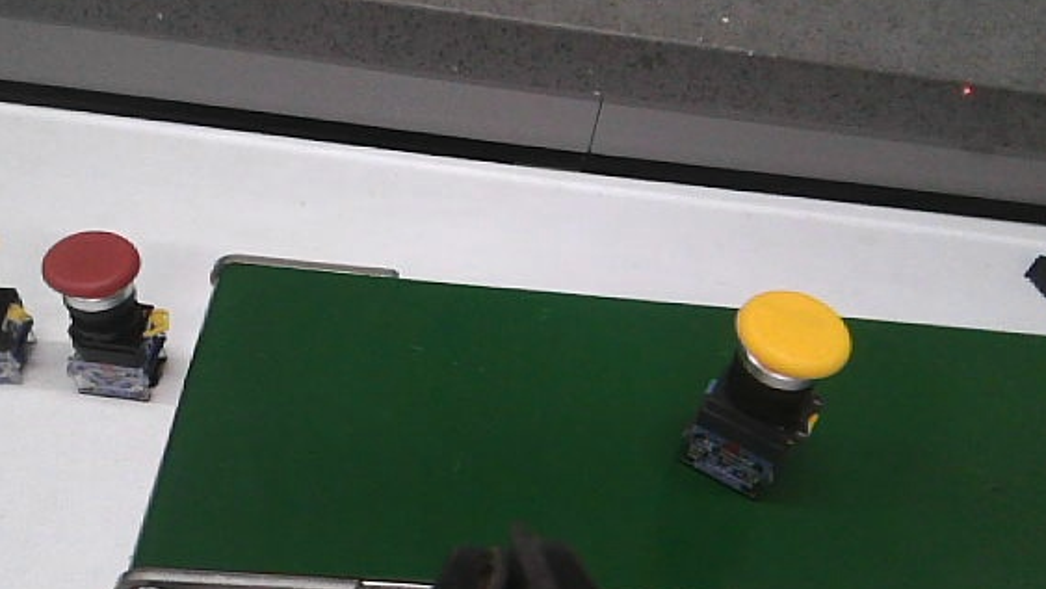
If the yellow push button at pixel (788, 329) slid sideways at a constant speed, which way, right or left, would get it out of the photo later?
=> Left.
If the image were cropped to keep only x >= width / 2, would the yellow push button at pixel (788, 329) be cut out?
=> No.
